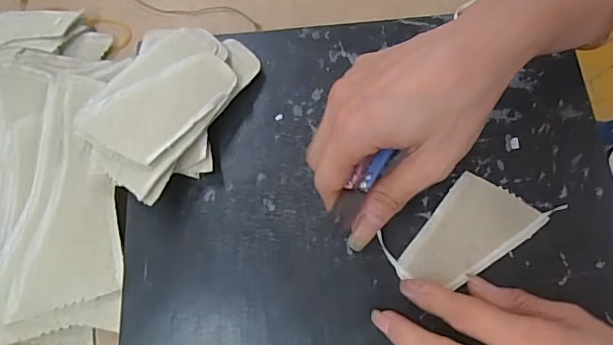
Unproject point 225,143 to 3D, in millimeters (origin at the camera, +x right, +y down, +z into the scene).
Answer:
(-51, -19, 324)

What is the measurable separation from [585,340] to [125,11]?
1.248ft

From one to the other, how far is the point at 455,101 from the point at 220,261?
6.57 inches

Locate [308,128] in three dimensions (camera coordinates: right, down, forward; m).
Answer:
(0.002, -0.029, 0.324)

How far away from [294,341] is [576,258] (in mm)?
174

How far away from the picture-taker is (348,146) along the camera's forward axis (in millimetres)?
241

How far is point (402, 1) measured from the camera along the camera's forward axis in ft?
1.23

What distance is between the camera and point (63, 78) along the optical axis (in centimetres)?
35.7

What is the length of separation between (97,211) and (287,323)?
13.9 cm

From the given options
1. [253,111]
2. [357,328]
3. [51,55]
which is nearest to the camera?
[357,328]

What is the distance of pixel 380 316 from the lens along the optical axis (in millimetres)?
267

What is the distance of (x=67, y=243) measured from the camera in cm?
31.3

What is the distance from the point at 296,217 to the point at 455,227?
9.7 cm

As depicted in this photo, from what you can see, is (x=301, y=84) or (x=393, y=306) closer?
(x=393, y=306)

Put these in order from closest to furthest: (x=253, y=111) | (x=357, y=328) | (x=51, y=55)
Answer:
(x=357, y=328), (x=253, y=111), (x=51, y=55)

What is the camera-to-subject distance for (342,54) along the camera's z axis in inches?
13.37

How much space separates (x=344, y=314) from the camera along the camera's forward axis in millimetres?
283

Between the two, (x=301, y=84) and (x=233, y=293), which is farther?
(x=301, y=84)

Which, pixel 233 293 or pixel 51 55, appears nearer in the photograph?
pixel 233 293

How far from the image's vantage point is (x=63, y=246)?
1.022 feet

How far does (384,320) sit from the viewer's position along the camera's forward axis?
0.26 meters

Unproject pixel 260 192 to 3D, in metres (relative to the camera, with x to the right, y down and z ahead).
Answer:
(-0.027, 0.012, 0.312)

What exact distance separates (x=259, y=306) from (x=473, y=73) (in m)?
0.17
